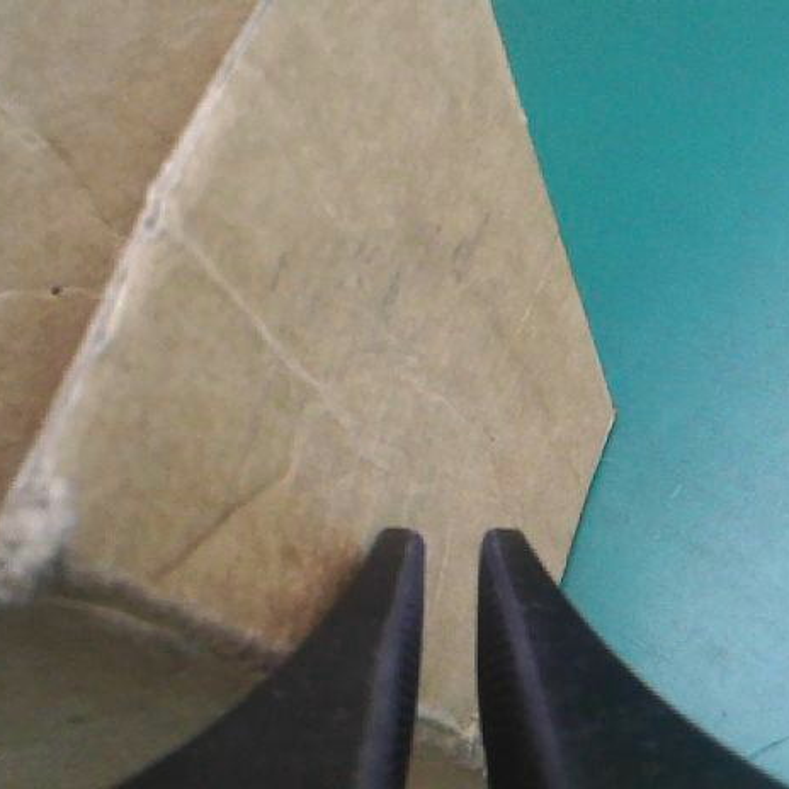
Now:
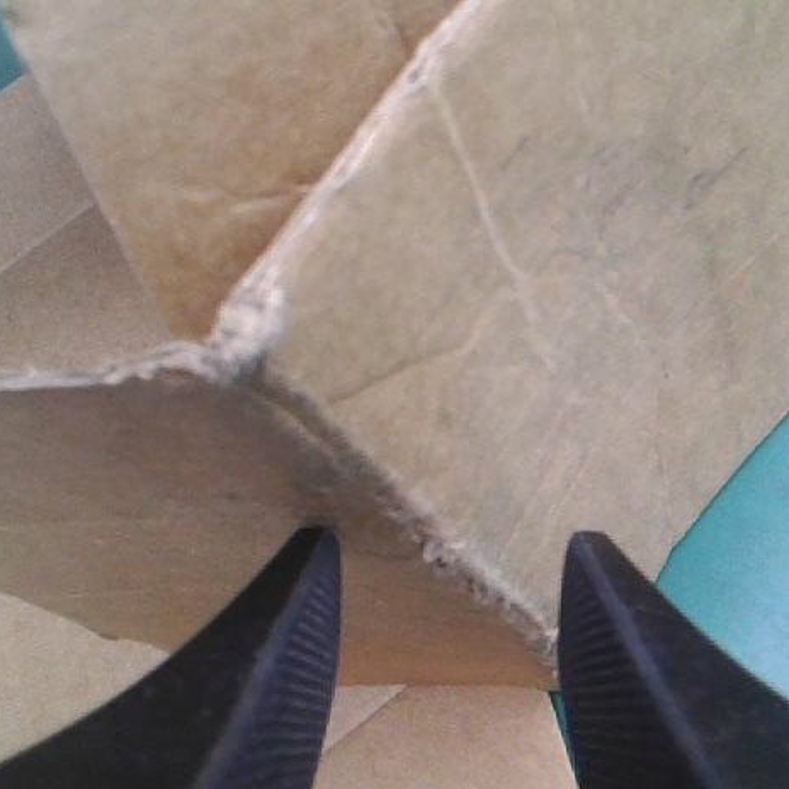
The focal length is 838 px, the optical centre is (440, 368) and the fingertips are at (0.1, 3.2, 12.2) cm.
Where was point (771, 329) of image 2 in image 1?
[567, 366]
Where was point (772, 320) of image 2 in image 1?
[566, 358]
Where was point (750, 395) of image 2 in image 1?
[571, 431]
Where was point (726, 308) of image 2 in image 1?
[523, 360]
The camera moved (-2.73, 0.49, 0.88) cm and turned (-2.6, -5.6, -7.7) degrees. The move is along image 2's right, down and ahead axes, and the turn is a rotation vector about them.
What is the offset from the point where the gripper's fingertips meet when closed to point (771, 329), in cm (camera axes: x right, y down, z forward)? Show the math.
Same point in image 1: (567, 366)
Lens distortion: small
Corrected for the turn = (567, 366) rotated by (2.6, 5.6, 7.7) degrees = (654, 351)
Shift in x = 654 - 771 = -117 px
Pixels from centre = 654 - 440 = 214 px
Depth = (focal length * move right - pixels from centre * move ahead) / shift = (838 * (-2.73) - 214 * 0.88) / (-117) = (-2287.74 - 188.32) / (-117) = -2476.06 / (-117) = 21.2 cm
Right of the camera = (x - centre x) * depth / focal length = (771 - 440) * 21.2 / 838 = 8.4 cm
Down from the camera = (y - centre y) * depth / focal length = (329 - 368) * 21.2 / 838 = -1.0 cm
Offset = (right, down, depth) - fingertips = (8.4, -1.0, 21.2) - (0.1, 3.2, 12.2) = (8.3, -4.2, 9.0) cm
Between the fingers? no
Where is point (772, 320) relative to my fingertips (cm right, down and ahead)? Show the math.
Same point in image 1: (566, 358)
Lens distortion: small
Corrected for the turn = (566, 358) rotated by (2.6, 5.6, 7.7) degrees = (654, 342)
Shift in x = 654 - 772 = -118 px
Pixels from centre = 654 - 440 = 214 px
Depth = (focal length * move right - pixels from centre * move ahead) / shift = (838 * (-2.73) - 214 * 0.88) / (-118) = (-2287.74 - 188.32) / (-118) = -2476.06 / (-118) = 21.0 cm
Right of the camera = (x - centre x) * depth / focal length = (772 - 440) * 21.0 / 838 = 8.3 cm
Down from the camera = (y - centre y) * depth / focal length = (320 - 368) * 21.0 / 838 = -1.2 cm
Offset = (right, down, depth) - fingertips = (8.3, -1.2, 21.0) - (0.1, 3.2, 12.2) = (8.2, -4.4, 8.8) cm
Between the fingers? no
